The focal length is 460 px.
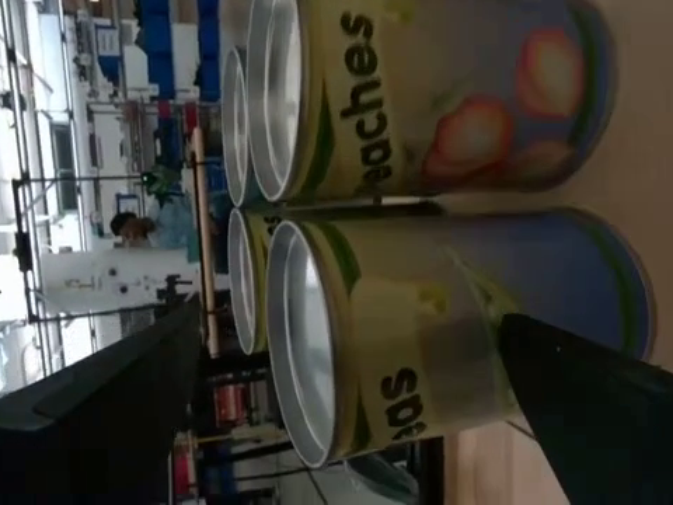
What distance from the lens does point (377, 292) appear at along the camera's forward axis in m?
0.108

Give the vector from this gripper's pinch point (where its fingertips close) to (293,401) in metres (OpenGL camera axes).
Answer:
(-0.019, -0.026, -0.030)

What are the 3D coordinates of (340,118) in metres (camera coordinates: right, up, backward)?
(0.001, 0.033, -0.111)

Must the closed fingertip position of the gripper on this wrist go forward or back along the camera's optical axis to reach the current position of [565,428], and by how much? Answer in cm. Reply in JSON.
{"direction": "back", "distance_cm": 2.3}

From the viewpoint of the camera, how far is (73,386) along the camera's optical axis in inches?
2.53

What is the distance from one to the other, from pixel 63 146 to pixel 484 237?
4.217m

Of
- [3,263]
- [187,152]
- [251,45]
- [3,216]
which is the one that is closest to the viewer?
[251,45]

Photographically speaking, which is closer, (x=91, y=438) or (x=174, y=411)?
(x=91, y=438)

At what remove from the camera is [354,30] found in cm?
10.5

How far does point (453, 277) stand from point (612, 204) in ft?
0.215

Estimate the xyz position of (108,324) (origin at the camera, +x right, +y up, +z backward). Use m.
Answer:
(-1.783, -0.565, -3.464)

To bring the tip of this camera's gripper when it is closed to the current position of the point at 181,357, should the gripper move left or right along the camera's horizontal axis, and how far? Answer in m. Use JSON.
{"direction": "left", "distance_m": 0.038}

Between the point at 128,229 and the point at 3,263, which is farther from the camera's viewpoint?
the point at 3,263

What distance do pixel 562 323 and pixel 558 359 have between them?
0.118ft

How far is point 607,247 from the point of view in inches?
5.28

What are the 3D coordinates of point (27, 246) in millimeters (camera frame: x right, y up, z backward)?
(-2334, 48, -3313)

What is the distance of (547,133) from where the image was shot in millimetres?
133

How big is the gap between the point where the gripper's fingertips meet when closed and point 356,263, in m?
0.018

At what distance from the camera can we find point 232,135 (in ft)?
0.633

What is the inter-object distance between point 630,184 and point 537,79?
44 mm

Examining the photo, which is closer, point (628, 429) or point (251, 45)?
point (628, 429)

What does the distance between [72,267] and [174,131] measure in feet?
4.808

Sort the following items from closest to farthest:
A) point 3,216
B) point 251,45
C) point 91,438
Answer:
point 91,438, point 251,45, point 3,216

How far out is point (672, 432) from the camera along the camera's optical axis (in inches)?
2.55

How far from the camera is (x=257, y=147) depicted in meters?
0.152

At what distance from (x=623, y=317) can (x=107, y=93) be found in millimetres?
4118

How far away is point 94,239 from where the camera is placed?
3.625 m
